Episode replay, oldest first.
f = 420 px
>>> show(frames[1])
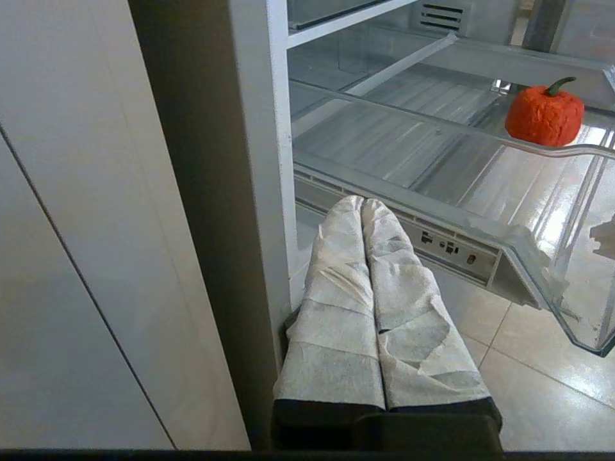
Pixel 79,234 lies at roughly 0.195 m from the camera.
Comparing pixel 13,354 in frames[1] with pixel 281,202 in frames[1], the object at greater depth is pixel 281,202 in frames[1].
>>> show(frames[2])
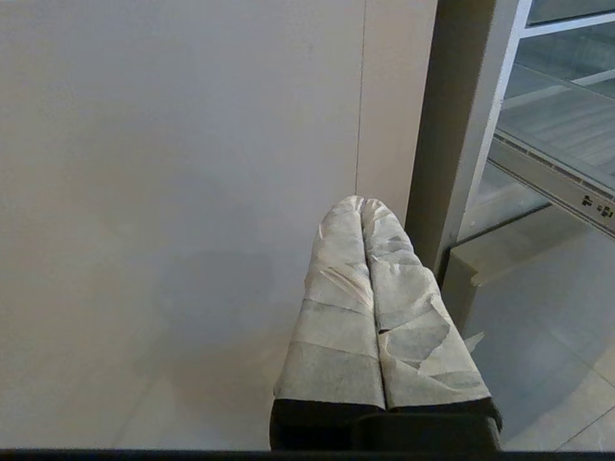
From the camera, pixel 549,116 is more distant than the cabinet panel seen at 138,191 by 0.266 m.
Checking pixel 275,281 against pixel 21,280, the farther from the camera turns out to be pixel 275,281.
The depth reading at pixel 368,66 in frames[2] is 0.313 m.
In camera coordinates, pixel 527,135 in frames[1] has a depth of 0.465 m.
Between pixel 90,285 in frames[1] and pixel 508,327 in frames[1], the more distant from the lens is pixel 508,327 in frames[1].
